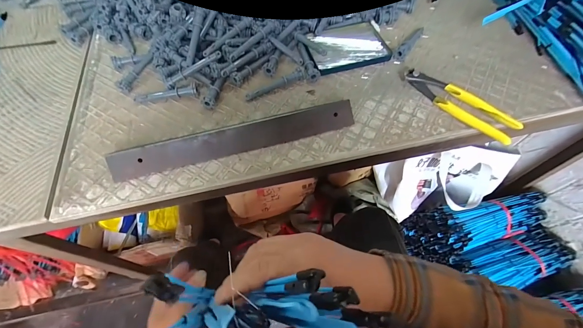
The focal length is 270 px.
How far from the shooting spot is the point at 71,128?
0.37m

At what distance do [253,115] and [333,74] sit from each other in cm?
14.6

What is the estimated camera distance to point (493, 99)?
38.8 cm

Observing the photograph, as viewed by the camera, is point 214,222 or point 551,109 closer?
point 551,109

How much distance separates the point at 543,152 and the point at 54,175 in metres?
1.01

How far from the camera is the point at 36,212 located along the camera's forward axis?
312 mm

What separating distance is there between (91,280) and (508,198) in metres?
1.29

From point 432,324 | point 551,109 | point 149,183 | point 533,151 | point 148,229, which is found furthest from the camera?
point 148,229

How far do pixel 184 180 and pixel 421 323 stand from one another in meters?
0.28

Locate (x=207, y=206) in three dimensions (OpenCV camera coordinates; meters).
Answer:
(-0.328, 0.166, 1.035)

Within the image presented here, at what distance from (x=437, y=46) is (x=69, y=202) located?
0.58 meters

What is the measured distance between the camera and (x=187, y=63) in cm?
40.0

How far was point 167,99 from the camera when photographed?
15.60 inches

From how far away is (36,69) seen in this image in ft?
1.41

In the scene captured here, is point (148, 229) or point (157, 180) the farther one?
point (148, 229)

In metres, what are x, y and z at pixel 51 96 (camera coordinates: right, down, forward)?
(-0.363, -0.102, 0.401)

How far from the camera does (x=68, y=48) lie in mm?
455

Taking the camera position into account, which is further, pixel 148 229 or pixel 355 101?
pixel 148 229

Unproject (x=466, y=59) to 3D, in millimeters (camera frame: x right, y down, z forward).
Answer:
(284, -169, 431)

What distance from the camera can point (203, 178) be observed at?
1.089 ft

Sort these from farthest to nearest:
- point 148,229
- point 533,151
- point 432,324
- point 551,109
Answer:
point 148,229 > point 533,151 > point 551,109 > point 432,324

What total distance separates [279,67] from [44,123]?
1.150 ft

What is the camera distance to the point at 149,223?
2.811ft
